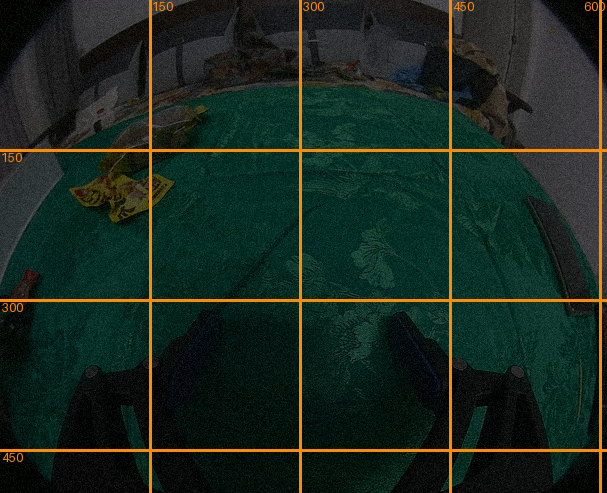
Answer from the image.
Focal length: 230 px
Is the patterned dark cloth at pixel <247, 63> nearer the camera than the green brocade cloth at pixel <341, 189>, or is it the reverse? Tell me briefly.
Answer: That would be the green brocade cloth.
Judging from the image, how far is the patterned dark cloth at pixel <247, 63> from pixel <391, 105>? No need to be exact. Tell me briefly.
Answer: About 708 millimeters apart.
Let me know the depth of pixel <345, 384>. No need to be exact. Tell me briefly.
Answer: It's about 97 millimeters away.
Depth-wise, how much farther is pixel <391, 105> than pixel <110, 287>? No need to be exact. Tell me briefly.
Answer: About 210 millimeters further away.
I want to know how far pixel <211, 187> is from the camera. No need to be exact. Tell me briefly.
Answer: The depth is 186 millimeters.
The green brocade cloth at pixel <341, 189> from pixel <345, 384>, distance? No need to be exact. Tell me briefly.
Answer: I get 140 millimeters.
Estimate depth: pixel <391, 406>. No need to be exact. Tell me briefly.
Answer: It's about 88 millimeters away.
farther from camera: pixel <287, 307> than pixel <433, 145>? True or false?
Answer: False.
